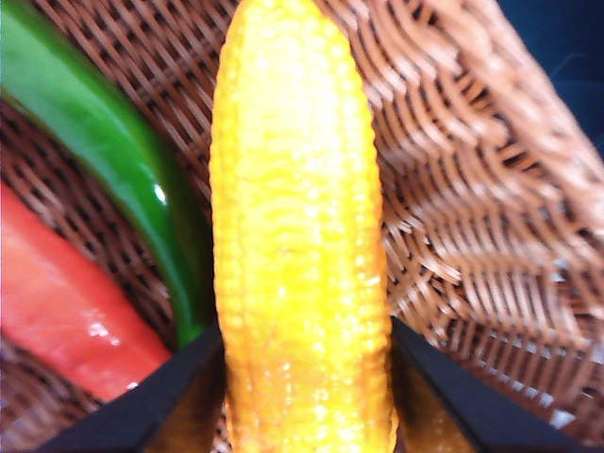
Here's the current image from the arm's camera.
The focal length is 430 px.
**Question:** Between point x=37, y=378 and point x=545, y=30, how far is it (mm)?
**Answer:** Approximately 217 mm.

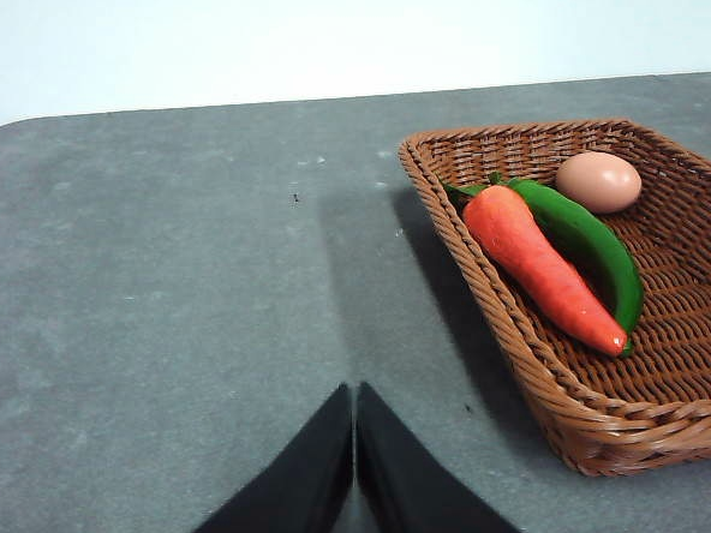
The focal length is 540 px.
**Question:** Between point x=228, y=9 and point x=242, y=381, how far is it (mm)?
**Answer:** Approximately 506 mm.

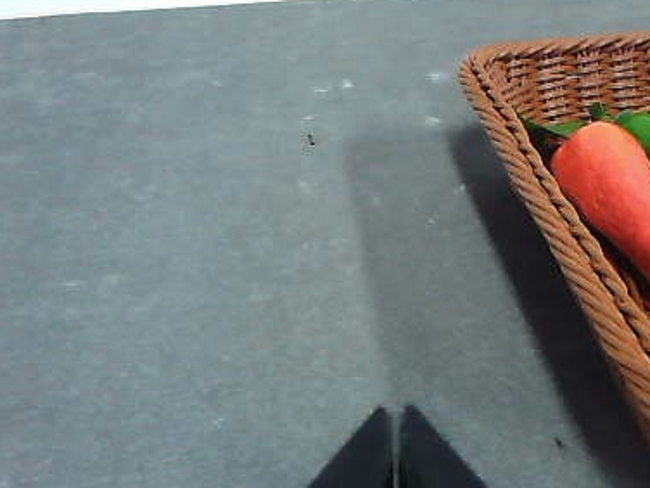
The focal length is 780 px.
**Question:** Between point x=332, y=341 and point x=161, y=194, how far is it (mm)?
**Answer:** Approximately 161 mm.

